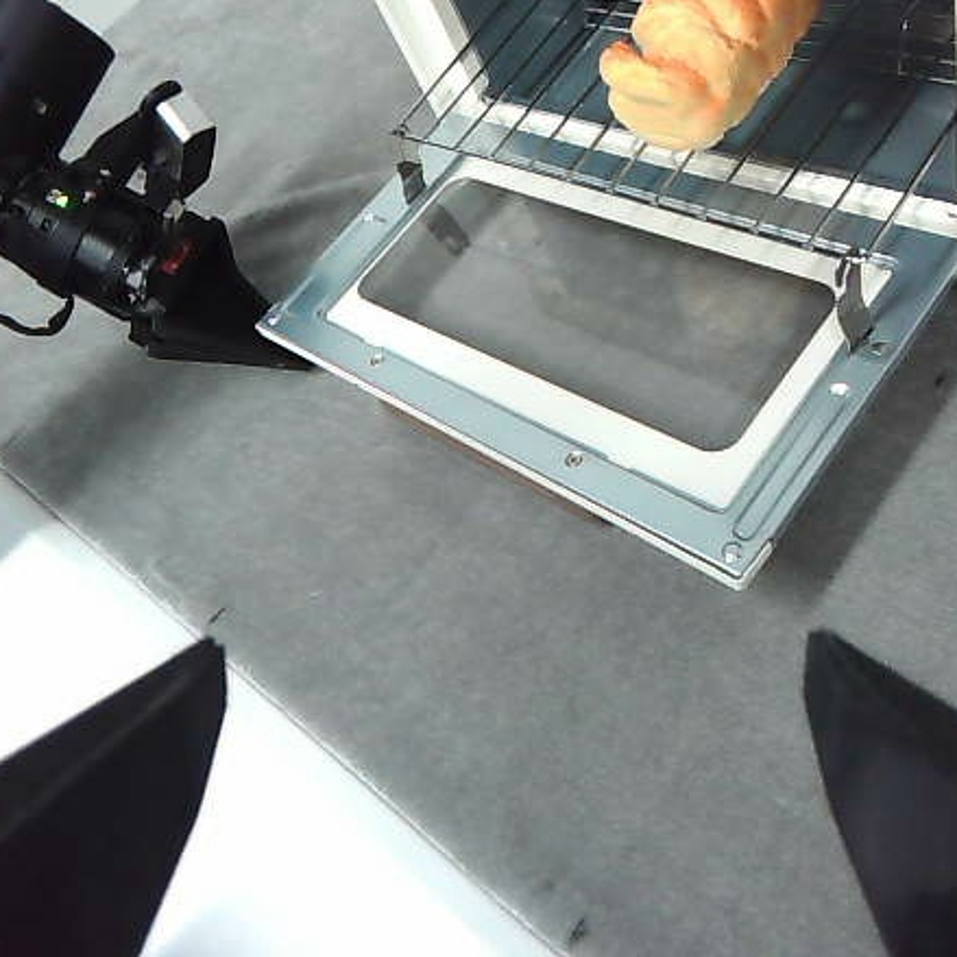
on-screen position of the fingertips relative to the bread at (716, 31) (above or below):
Below.
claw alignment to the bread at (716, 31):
76 mm right, 78 mm up.
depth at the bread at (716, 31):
372 mm.
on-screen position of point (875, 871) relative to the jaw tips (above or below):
Below.
